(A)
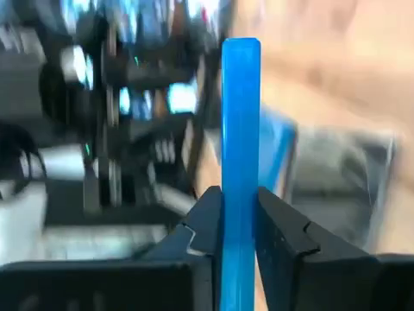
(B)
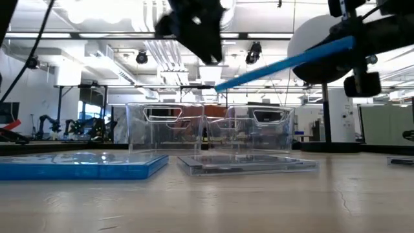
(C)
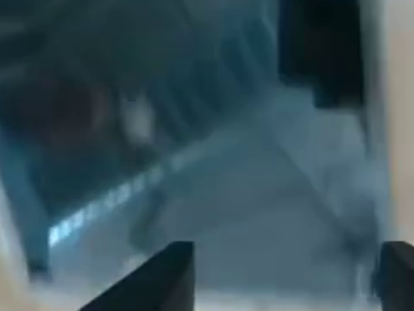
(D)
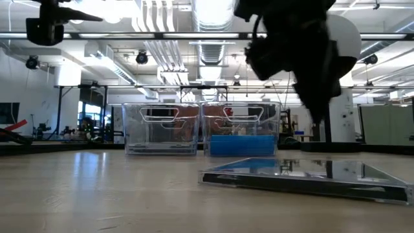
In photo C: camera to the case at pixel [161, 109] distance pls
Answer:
~0.188 metres
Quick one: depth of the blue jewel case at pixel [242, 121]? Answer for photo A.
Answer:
~0.095 metres
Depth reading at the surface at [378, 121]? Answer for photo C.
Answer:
~0.161 metres
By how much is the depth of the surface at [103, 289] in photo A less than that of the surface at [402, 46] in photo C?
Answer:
0.115 metres
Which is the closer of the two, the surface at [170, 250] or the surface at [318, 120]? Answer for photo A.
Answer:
the surface at [170, 250]
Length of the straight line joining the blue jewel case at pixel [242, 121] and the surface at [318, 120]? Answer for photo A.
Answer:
~0.265 metres
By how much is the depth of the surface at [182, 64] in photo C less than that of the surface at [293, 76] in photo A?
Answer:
0.206 metres
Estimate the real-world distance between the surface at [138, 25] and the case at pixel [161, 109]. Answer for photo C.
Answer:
~0.027 metres
